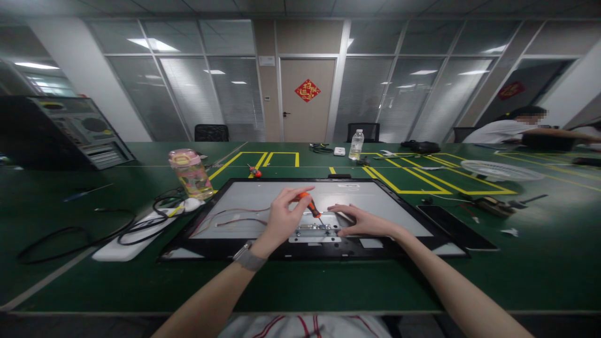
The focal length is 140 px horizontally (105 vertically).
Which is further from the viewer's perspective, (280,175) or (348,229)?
(280,175)

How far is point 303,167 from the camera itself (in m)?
0.76

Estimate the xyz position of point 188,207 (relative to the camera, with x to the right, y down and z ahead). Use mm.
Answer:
(-314, 169, 418)

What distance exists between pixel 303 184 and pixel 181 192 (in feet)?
1.47

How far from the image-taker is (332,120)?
10.023ft

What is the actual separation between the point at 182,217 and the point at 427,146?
1420 mm

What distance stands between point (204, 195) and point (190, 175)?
10.9 centimetres

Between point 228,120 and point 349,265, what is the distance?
792.0cm

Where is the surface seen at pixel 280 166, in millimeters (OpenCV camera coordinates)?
(-85, 26, 767)

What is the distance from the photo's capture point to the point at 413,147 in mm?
1033

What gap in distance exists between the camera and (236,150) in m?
1.08

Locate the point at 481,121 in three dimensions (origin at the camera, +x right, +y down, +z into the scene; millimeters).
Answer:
(4990, -1484, 3864)

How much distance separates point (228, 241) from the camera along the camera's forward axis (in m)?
0.31

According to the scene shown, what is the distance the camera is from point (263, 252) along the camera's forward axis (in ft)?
0.75

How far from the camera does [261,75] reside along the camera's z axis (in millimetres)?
2514

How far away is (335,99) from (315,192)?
9.630 ft

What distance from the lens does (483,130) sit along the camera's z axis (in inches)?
62.28

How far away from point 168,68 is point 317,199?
12.323 ft

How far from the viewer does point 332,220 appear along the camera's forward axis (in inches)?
14.16
